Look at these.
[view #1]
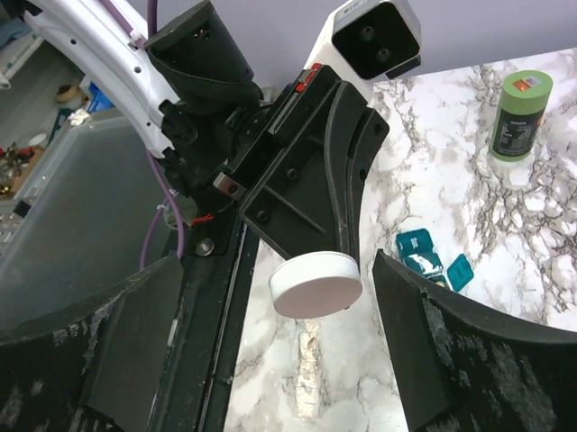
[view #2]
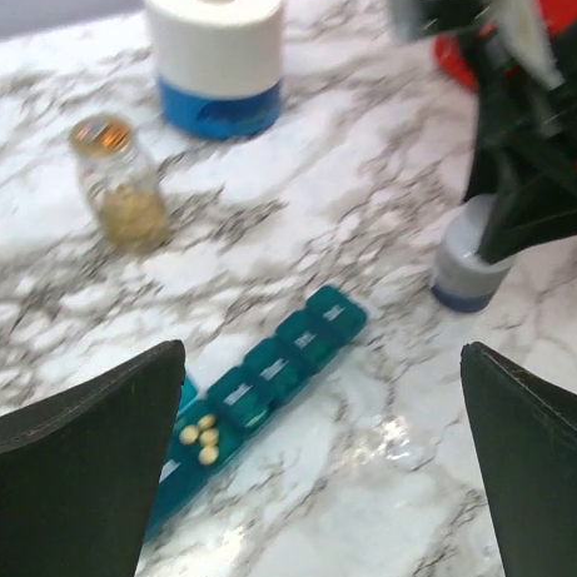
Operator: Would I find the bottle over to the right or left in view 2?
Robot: Left
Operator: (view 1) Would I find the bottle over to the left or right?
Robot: Right
